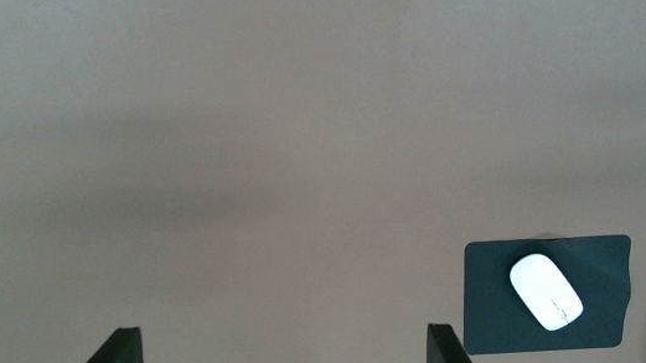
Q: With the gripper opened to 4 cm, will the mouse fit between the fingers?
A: No.
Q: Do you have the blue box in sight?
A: No.
